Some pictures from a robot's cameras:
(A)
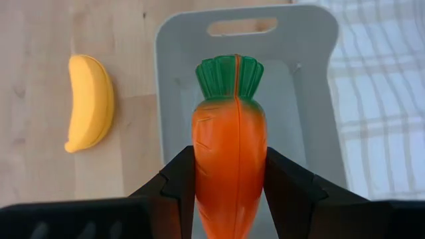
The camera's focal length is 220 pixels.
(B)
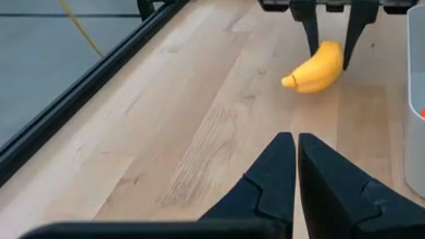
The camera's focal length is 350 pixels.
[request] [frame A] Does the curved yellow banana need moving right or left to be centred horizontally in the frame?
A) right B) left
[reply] A
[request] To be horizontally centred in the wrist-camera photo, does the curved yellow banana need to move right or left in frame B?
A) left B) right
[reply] A
